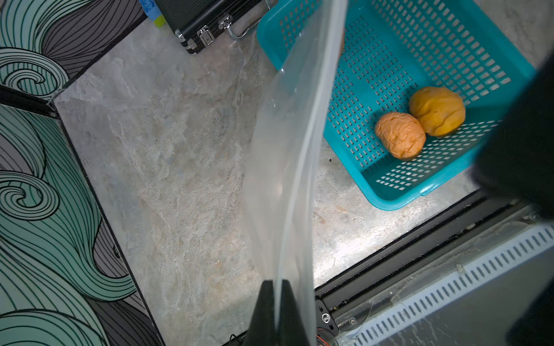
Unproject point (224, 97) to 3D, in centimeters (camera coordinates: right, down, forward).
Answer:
(-10.9, -16.7, 43.6)

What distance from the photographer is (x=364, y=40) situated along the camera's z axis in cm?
39.4

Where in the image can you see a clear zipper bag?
(288, 150)

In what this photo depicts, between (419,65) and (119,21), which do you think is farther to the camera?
(119,21)

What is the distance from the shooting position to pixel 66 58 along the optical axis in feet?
1.594

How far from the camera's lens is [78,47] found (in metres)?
0.482

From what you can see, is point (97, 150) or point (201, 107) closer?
point (201, 107)

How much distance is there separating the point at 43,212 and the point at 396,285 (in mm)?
749

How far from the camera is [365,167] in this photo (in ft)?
1.249

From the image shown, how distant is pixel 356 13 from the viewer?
39.5cm

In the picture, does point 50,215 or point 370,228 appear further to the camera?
point 50,215

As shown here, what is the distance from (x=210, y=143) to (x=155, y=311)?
380 mm

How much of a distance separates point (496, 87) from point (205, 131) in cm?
50.8

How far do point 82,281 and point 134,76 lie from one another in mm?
452

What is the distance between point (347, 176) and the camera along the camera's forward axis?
1.279ft

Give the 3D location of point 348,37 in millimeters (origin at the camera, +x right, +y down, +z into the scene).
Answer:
(154, -269, 399)

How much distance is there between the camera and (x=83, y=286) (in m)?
0.415

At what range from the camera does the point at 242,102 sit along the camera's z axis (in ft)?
1.410
